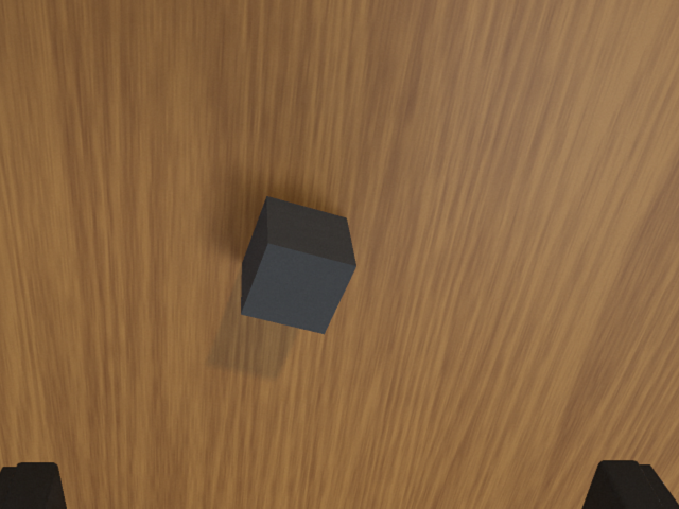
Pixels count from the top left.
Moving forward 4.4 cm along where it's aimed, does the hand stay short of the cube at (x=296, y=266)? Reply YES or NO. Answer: YES
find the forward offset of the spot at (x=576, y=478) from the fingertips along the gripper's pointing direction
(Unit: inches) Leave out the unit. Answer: 3.4
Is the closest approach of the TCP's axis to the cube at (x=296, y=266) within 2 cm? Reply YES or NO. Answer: YES
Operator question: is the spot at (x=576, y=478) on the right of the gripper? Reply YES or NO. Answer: YES
